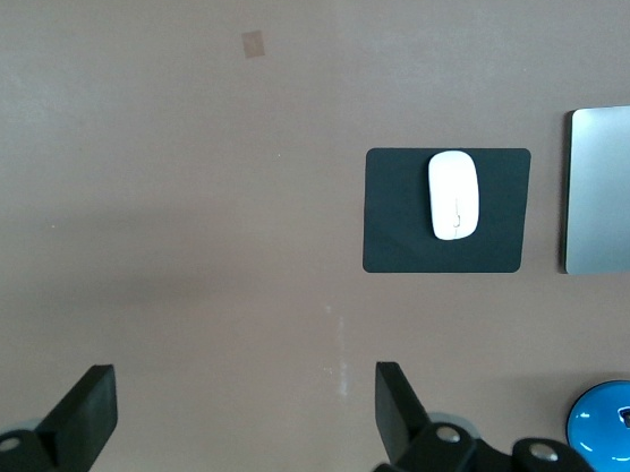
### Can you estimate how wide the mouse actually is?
about 5.9 centimetres

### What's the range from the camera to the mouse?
about 53.6 centimetres

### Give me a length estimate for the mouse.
about 10.9 centimetres

